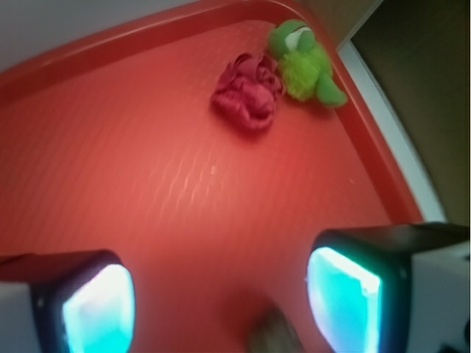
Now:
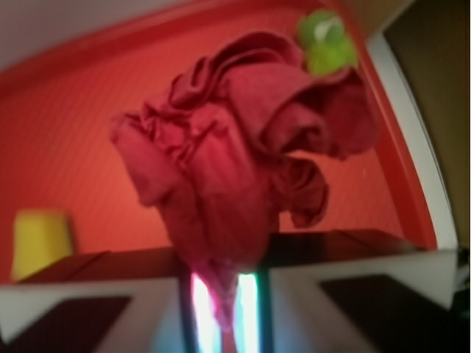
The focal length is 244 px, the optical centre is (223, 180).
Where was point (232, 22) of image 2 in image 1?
[202, 37]
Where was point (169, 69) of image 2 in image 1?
[139, 87]
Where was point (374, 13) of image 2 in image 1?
[344, 19]
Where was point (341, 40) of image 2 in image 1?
[314, 47]
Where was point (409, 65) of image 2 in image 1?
[380, 69]
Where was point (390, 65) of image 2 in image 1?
[362, 70]
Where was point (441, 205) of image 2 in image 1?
[429, 204]
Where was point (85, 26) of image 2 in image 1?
[46, 47]
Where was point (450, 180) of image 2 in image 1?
[435, 178]
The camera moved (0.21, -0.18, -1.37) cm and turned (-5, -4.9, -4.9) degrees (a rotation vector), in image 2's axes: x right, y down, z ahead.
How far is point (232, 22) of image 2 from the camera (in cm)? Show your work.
In image 1: (202, 37)
Lens distortion: too large to triangulate
Depth by eye ≈ 19.9 cm
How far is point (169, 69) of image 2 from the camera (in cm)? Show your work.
In image 1: (139, 87)
Lens distortion: small
Without the rotation = (139, 87) rotated by (5, 4.9, 4.9) degrees = (168, 58)
Parallax in y = 58 − 69 = -11 px
Pixels from centre = 58 − 180 = -122 px
Depth = (focal length × move down − pixels from centre × move ahead) ÷ parallax = (244 × (-0.18) − (-122) × (-1.37)) ÷ (-11) = (-43.92 − 167.14) ÷ (-11) = -211.06 ÷ (-11) = 19.2 cm
